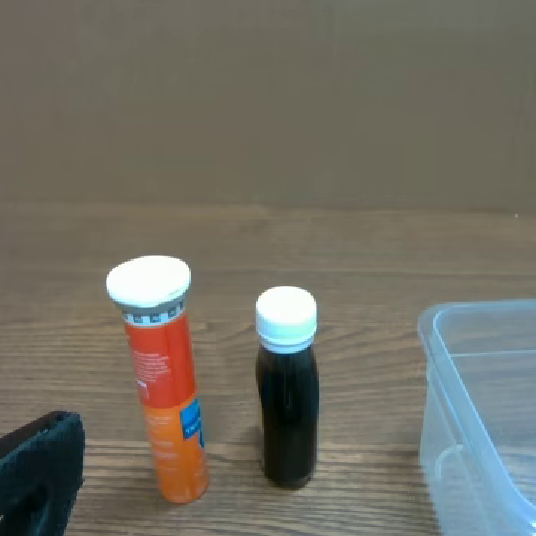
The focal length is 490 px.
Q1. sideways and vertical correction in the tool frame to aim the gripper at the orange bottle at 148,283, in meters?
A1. The alignment correction needed for the orange bottle at 148,283 in the gripper's frame is 0.067 meters to the left and 0.020 meters down.

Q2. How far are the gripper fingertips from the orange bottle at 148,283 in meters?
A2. The Euclidean distance from the gripper fingertips to the orange bottle at 148,283 is 0.126 meters.

